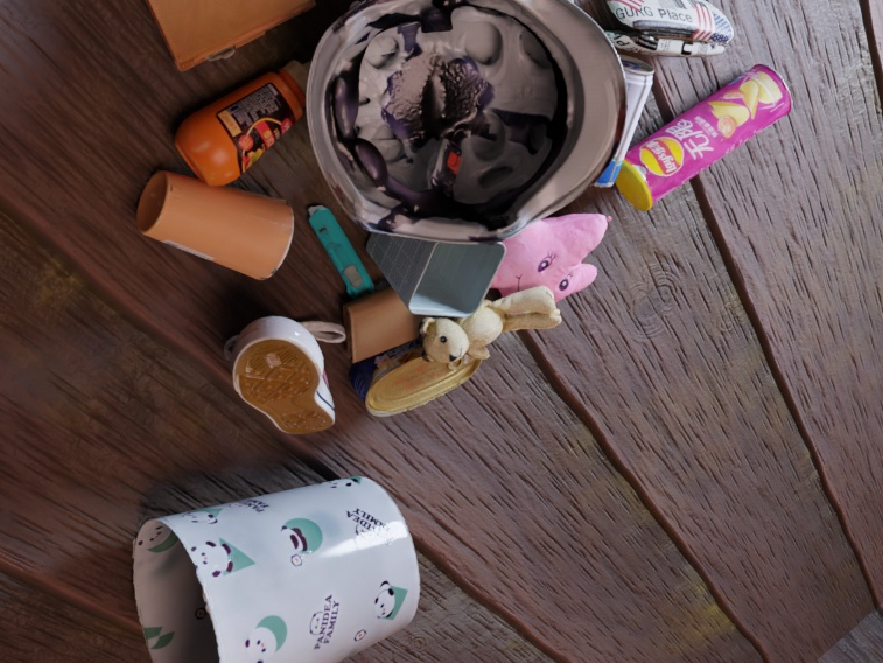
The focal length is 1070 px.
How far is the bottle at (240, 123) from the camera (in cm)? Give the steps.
Edges: (176, 147), (306, 72)
Real span across the view ≈ 13.1 cm
Span in the image = √((306 - 176)² + (147 - 72)²) = 150 px
Depth = focal length × real span / span in the image = 1070 × 13.1 / 150 = 93.4 cm
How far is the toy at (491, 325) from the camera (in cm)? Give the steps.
Edges: (422, 348), (558, 308)
Real span across the view ≈ 15.2 cm
Span in the image = √((558 - 422)² + (348 - 308)²) = 142 px
Depth = focal length × real span / span in the image = 1070 × 15.2 / 142 = 114.5 cm
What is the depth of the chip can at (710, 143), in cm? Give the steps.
Edges: (620, 193), (782, 80)
Real span across the view ≈ 22.5 cm
Span in the image = √((782 - 620)² + (193 - 80)²) = 198 px
Depth = focal length × real span / span in the image = 1070 × 22.5 / 198 = 121.6 cm
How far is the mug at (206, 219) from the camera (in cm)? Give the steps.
Edges: (140, 196), (290, 246)
Real span across the view ≈ 14.2 cm
Span in the image = √((290 - 140)² + (246 - 196)²) = 158 px
Depth = focal length × real span / span in the image = 1070 × 14.2 / 158 = 96.2 cm
